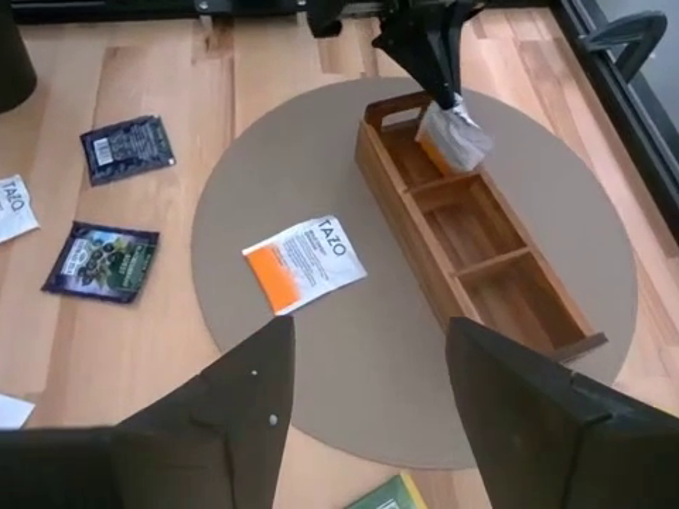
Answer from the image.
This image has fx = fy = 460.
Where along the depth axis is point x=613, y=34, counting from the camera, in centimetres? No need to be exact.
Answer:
Somewhere near 50 cm.
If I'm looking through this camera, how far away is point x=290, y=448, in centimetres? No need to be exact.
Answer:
It's about 31 cm away.
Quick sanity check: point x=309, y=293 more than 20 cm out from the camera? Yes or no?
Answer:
yes
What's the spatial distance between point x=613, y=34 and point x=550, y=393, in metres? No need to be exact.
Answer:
About 0.57 m apart.
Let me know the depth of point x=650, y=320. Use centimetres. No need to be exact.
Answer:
I'd estimate 37 cm.
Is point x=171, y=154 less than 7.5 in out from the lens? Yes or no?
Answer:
no
